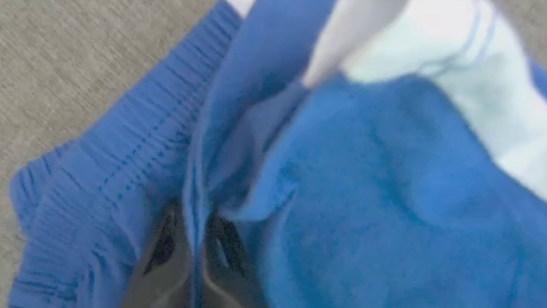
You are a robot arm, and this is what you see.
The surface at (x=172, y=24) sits 13.0 centimeters from the camera.
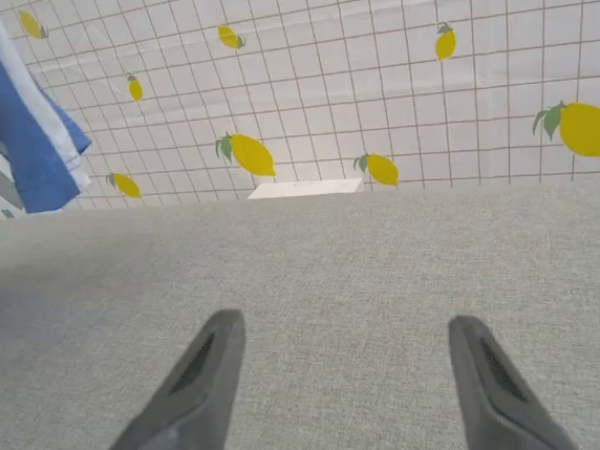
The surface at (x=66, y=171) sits 30.2 centimeters from the camera.
